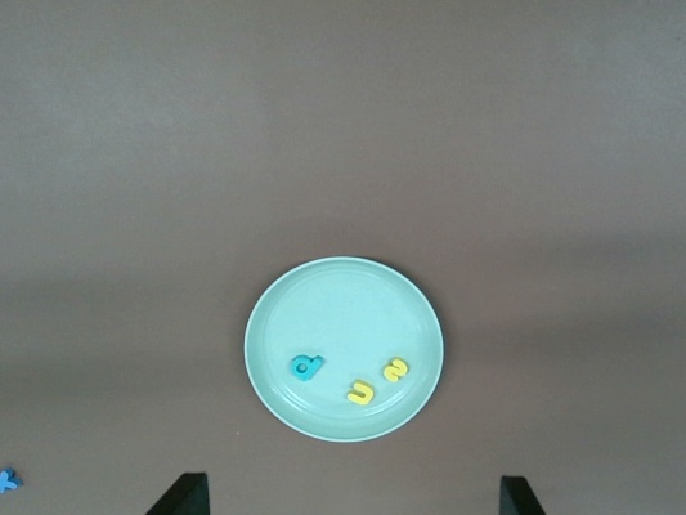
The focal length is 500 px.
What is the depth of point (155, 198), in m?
0.48
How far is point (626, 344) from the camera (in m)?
0.52
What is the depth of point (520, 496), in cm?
13.2
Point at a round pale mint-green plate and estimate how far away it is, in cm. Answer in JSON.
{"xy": [346, 310], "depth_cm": 50.6}
